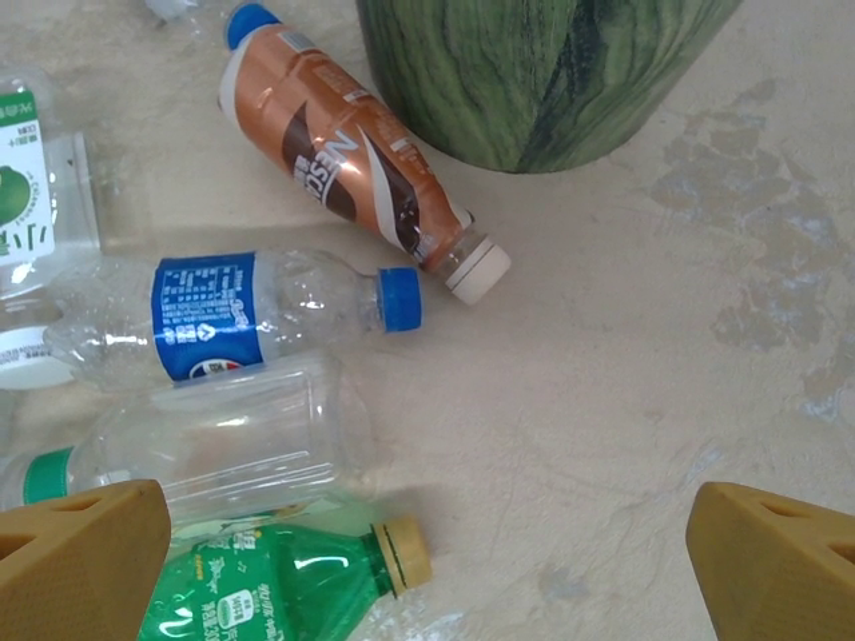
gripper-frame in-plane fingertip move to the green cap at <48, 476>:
Left 15.2 centimetres; down 7.8 centimetres
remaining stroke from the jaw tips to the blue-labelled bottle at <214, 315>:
12.3 centimetres
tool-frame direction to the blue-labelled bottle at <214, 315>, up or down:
Down
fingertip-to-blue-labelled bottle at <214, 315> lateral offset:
Left 8.9 centimetres
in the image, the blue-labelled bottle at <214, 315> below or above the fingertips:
Above
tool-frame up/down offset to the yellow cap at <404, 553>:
Down 11.2 centimetres
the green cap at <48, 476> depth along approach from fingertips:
8.7 centimetres
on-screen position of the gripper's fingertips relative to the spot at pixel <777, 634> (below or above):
Above
